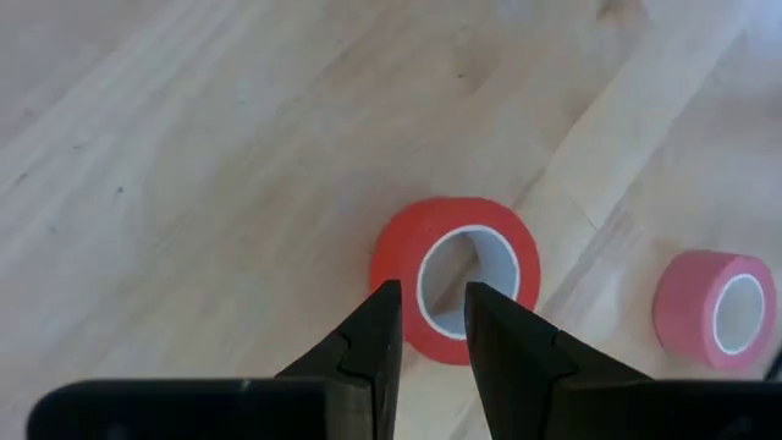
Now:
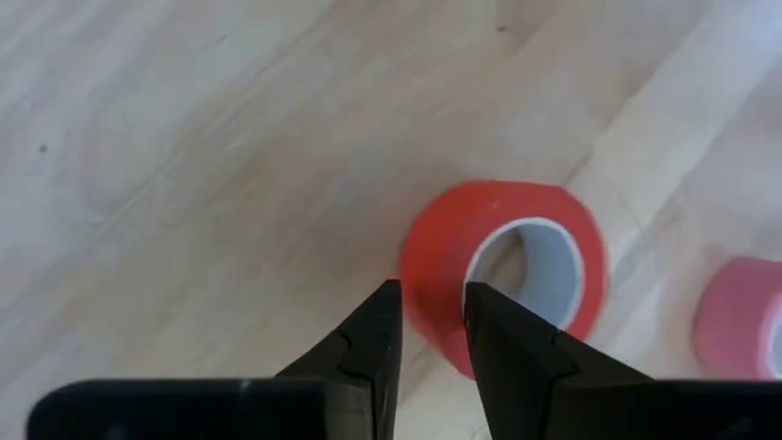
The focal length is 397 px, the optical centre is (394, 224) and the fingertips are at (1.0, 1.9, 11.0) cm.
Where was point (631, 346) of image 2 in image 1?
[596, 331]
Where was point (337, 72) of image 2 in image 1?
[331, 119]
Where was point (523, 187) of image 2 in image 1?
[464, 201]
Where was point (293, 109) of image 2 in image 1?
[298, 150]
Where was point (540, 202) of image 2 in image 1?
[478, 212]
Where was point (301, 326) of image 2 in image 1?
[300, 322]
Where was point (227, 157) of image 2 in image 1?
[249, 189]
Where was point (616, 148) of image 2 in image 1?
[566, 165]
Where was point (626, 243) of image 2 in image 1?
[584, 242]
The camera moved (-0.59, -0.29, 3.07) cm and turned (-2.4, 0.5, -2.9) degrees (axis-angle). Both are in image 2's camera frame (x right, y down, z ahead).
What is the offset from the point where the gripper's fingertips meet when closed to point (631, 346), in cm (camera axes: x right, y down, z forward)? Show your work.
Same point in image 1: (596, 331)
Lens distortion: small
Corrected for the turn = (596, 331) rotated by (2.4, -0.5, 2.9) degrees = (584, 323)
Parallax in x = 584 - 631 = -47 px
Pixels from centre = 584 - 394 = 190 px
Depth = (focal length · move right - pixels from centre · move ahead) / parallax = (397 · (-0.59) - 190 · 3.07) / (-47) = (-234.23 - 583.3) / (-47) = -817.53 / (-47) = 17.4 cm
Right of the camera = (x - centre x) · depth / focal length = (631 - 394) · 17.4 / 397 = 10.4 cm
Down from the camera = (y - centre y) · depth / focal length = (346 - 224) · 17.4 / 397 = 5.3 cm
Offset = (right, down, depth) - fingertips = (10.4, 5.3, 17.4) - (1.0, 1.9, 11.0) = (9.4, 3.4, 6.4) cm
Between the fingers? no
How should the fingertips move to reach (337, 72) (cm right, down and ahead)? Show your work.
Same point in image 1: (331, 119)
Lens distortion: small
Corrected for the turn = (331, 119) rotated by (2.4, -0.5, 2.9) degrees = (333, 98)
Parallax in y = 98 - 72 = 26 px
Pixels from centre = 98 - 224 = -126 px
Depth = (focal length · move down - pixels from centre · move ahead) / parallax = (397 · (-0.29) - (-126) · 3.07) / 26 = (-115.13 - (-386.82)) / 26 = 271.69 / 26 = 10.4 cm
Right of the camera = (x - centre x) · depth / focal length = (337 - 394) · 10.4 / 397 = -1.5 cm
Down from the camera = (y - centre y) · depth / focal length = (72 - 224) · 10.4 / 397 = -4.0 cm
Offset = (right, down, depth) - fingertips = (-1.5, -4.0, 10.4) - (1.0, 1.9, 11.0) = (-2.5, -5.9, -0.6) cm
Between the fingers? no
